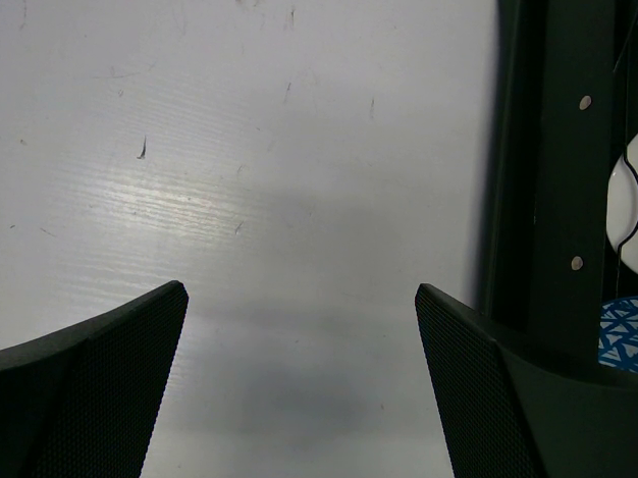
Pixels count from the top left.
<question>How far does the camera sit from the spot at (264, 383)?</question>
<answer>Depth: 26.7 cm.</answer>
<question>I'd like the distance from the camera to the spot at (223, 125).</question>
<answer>The camera is 27.3 cm from the spot at (223, 125).</answer>
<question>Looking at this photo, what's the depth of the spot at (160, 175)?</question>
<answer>It's about 26.1 cm away.</answer>
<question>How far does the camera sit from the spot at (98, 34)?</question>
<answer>Approximately 25.8 cm.</answer>
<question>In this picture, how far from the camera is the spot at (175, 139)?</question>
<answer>The camera is 26.5 cm from the spot at (175, 139).</answer>
